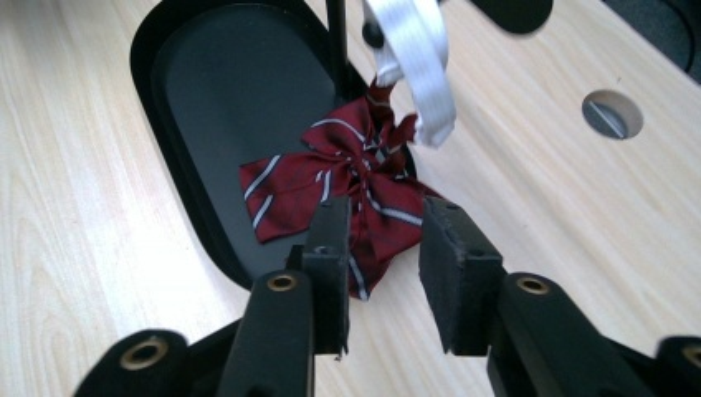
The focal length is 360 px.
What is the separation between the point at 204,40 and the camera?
1.069 feet

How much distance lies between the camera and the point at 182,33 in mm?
324

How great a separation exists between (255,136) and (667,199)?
12.66 inches

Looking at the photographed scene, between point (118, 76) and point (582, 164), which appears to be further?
point (118, 76)

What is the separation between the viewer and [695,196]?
10.69 inches

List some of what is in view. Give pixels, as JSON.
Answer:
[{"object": "white strap", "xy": [419, 57]}]

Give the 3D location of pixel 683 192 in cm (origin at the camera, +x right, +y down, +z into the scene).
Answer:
(25.5, -0.4, 27.3)

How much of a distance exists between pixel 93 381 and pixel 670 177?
0.37 metres

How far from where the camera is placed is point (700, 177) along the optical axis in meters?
0.28

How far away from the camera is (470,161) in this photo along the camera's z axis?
0.929ft

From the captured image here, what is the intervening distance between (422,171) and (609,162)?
0.489 ft

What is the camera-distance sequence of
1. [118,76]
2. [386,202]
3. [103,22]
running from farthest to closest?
[103,22], [118,76], [386,202]

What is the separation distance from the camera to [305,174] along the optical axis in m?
0.27

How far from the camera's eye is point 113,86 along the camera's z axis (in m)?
0.31

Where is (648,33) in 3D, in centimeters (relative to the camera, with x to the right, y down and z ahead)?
(106.4, -58.5, 127.1)

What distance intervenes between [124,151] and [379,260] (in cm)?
22.6

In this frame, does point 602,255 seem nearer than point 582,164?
Yes

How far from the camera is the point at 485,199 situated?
0.890 feet
